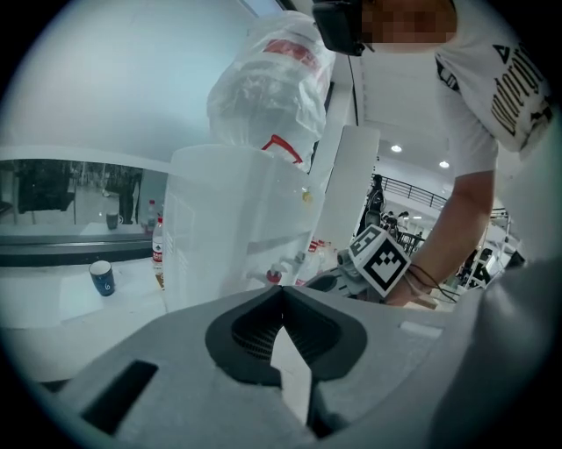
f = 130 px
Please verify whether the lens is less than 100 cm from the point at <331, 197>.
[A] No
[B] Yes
A
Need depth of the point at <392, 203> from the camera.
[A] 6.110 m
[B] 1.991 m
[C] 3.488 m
A
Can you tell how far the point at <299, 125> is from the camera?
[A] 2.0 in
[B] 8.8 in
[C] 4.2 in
B
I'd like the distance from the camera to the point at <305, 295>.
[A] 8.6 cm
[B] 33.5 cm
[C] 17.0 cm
A
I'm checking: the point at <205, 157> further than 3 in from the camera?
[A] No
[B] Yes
B
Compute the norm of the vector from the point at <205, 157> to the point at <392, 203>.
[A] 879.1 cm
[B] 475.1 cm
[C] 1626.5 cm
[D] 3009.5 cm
A
